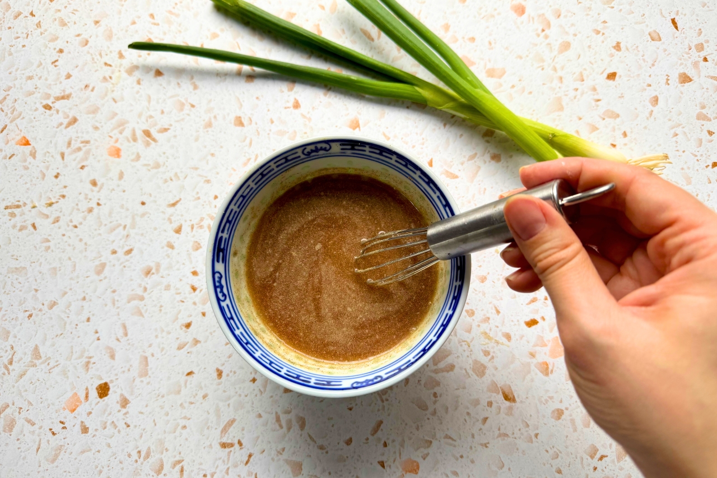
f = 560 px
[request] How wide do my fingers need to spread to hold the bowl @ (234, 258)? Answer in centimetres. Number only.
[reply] 11.6
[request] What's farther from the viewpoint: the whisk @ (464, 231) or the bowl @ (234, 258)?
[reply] bowl
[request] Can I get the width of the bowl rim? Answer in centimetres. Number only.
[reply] 11.3
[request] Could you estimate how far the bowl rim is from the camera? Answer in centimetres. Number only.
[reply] 24.0
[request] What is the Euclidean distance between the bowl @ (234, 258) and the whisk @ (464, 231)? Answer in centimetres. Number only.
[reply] 10.6
